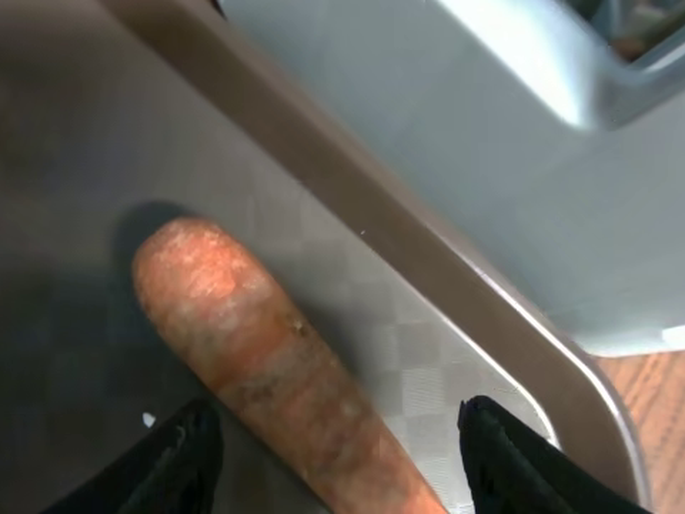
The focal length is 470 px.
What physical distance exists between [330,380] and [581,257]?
6.6 centimetres

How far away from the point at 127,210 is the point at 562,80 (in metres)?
0.104

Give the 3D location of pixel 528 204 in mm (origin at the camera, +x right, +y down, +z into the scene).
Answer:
(44, -12, 110)

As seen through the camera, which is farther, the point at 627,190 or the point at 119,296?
the point at 119,296

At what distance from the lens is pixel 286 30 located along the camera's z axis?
121 millimetres

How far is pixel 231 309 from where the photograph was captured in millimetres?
94

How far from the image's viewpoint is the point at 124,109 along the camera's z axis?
124 millimetres

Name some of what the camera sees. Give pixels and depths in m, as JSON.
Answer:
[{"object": "small orange carrot", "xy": [251, 350], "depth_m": 0.094}]

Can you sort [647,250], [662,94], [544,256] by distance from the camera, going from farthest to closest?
[544,256] > [647,250] > [662,94]

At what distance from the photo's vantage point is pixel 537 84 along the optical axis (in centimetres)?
8.9

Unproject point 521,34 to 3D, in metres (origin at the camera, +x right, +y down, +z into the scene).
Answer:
(0.034, -0.042, 0.087)

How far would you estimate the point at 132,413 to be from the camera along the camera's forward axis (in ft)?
0.358

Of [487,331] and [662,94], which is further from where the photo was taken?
[487,331]

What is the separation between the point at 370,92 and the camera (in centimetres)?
11.7

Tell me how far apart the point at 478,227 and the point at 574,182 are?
32 mm

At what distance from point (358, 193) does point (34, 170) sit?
0.272ft

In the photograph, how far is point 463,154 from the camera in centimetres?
11.2

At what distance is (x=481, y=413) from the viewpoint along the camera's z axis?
84mm
